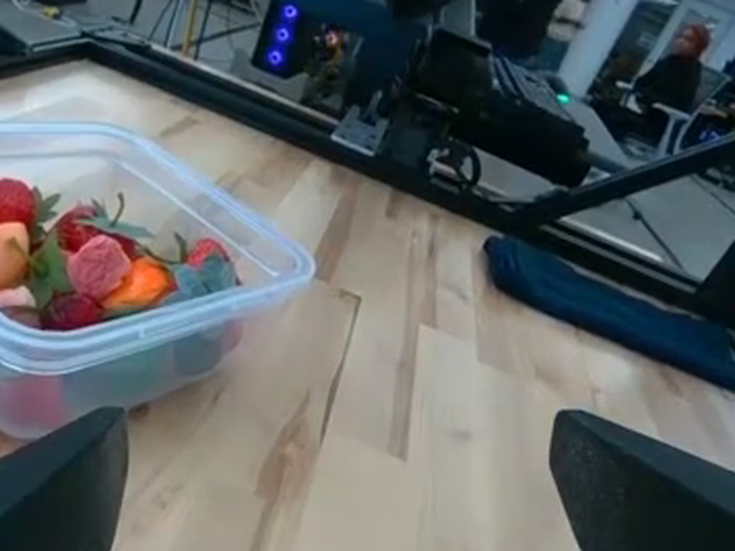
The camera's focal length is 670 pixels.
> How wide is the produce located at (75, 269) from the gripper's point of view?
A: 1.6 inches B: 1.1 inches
B
